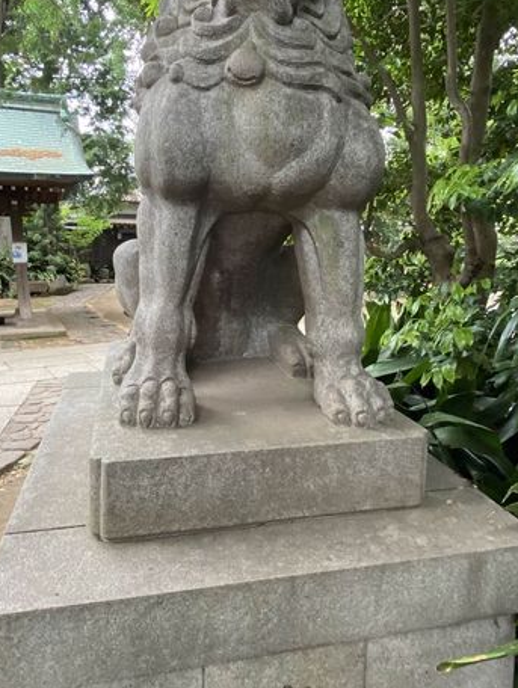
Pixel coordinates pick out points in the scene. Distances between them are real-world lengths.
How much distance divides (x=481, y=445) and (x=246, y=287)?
942mm

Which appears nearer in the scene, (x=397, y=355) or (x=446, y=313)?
(x=446, y=313)

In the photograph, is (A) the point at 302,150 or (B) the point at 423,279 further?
(B) the point at 423,279

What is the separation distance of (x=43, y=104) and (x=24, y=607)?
1184cm

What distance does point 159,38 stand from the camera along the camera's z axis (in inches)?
62.6

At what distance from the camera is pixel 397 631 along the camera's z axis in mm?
1344

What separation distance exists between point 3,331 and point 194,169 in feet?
29.6

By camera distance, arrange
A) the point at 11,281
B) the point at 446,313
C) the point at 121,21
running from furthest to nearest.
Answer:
the point at 11,281 > the point at 121,21 > the point at 446,313

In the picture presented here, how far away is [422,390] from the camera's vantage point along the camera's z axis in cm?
276

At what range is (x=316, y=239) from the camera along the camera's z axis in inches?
63.8

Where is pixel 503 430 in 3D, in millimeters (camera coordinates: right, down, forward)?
(877, 303, 2207)

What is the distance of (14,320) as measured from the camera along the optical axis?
1078 cm

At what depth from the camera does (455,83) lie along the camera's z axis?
3.36m

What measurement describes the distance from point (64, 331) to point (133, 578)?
9.04 meters

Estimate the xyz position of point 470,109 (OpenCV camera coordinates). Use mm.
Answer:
(1252, -1399, 3491)

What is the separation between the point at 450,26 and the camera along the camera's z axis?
3270 millimetres

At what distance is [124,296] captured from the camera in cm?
205

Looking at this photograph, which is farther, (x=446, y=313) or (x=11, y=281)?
(x=11, y=281)

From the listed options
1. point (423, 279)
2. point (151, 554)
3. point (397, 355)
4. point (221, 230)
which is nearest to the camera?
point (151, 554)

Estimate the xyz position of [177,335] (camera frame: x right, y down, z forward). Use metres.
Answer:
(-0.22, -0.03, 1.61)

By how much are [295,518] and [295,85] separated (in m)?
1.06

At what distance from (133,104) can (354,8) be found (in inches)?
122

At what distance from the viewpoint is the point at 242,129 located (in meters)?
1.48
